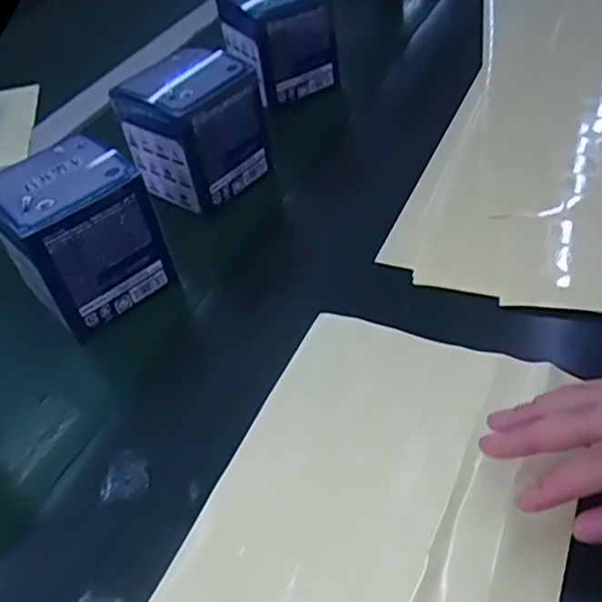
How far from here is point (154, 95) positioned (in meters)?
0.462

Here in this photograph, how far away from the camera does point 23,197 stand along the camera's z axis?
37.8cm

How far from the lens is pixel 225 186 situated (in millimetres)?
497

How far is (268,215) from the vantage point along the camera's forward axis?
542mm

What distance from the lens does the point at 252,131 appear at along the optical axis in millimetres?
495

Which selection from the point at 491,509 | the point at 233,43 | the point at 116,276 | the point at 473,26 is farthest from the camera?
the point at 473,26

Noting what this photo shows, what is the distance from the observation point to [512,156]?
1.639 feet

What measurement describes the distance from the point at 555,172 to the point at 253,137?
231mm

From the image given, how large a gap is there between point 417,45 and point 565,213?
0.403 meters

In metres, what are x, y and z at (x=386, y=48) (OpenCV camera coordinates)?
(0.105, -0.311, 0.789)

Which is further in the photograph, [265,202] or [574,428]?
[265,202]

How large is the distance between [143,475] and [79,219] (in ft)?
0.496

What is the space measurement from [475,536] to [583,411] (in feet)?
0.259

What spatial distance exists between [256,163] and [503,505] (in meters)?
0.322

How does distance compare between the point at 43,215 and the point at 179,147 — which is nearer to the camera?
the point at 43,215

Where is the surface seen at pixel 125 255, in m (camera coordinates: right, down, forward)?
(-0.113, -0.029, 0.411)

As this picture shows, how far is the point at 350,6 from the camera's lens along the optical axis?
0.785 meters

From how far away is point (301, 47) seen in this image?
575 millimetres

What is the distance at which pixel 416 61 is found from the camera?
29.50 inches

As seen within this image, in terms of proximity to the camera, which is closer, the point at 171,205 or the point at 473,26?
the point at 171,205

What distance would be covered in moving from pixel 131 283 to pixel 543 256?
28.3 cm

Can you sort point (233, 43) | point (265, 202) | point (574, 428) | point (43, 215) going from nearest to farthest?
point (574, 428) → point (43, 215) → point (265, 202) → point (233, 43)

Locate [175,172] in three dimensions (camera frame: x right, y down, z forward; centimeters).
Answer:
(-9.5, -9.7, 48.1)
